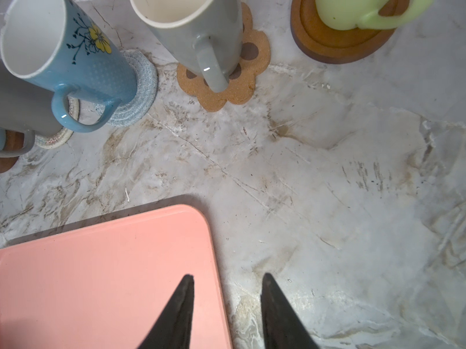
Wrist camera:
To center on the light blue cup at column 58, row 51, the arm must translate left.
In the end effector frame, the vertical misalignment between the approach axis and the light blue cup at column 58, row 51 is 0.099 metres up.
The axial distance from the jaws to the light blue cup at column 58, row 51 is 0.131 metres.
